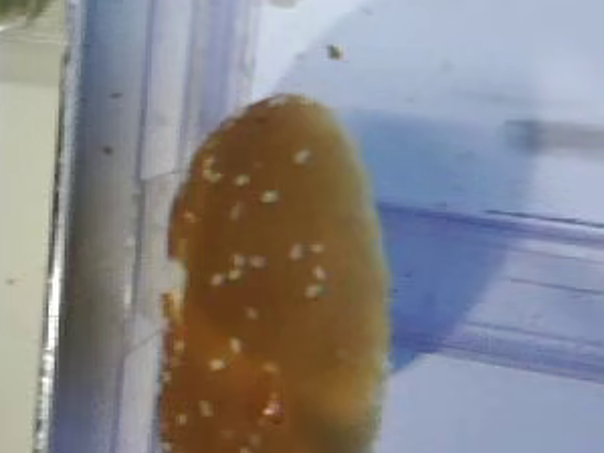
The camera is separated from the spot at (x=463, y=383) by 23.9 centimeters.
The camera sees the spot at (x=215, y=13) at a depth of 23.2 centimeters.
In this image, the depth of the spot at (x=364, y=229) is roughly 16.0 centimeters.
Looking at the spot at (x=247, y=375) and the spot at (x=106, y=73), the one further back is the spot at (x=106, y=73).
